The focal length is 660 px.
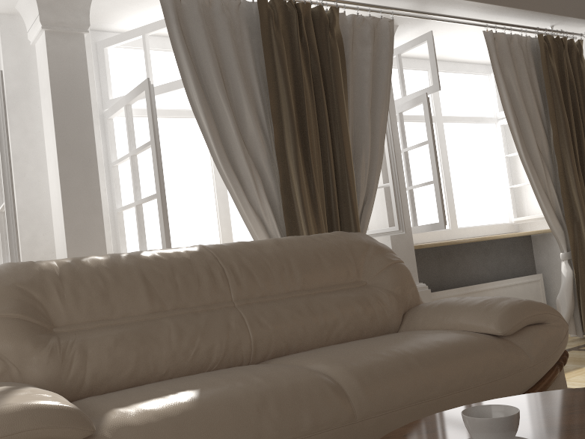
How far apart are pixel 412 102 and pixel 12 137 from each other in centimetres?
260

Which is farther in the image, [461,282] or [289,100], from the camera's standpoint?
[461,282]

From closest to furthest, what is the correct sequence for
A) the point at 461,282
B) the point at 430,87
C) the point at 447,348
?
the point at 447,348 < the point at 430,87 < the point at 461,282

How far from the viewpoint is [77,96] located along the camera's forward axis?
3.31 m

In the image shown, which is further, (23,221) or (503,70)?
(503,70)

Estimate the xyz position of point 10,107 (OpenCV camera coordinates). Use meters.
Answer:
(-1.51, -0.60, 3.47)

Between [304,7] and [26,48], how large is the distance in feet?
5.04

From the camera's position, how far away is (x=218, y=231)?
4.23m

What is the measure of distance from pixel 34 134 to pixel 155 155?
2.48ft

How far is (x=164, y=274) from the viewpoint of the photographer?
2.31 m

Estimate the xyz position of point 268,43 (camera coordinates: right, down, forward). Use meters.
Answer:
(-0.13, -0.93, 3.50)

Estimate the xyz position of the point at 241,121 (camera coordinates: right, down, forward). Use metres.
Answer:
(-0.27, -0.51, 3.46)

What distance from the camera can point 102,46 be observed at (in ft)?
12.7

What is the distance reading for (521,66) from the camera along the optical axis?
4809mm

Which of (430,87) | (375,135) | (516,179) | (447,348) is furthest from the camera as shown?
(516,179)

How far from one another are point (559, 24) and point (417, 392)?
13.0 ft

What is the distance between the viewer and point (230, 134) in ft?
11.1

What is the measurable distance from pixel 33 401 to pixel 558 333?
70.9 inches

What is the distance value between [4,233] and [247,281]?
1.43 meters

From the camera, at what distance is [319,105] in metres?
3.66

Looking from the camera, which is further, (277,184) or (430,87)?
(430,87)

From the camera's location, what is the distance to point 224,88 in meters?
3.37

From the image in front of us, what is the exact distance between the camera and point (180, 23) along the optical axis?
131 inches
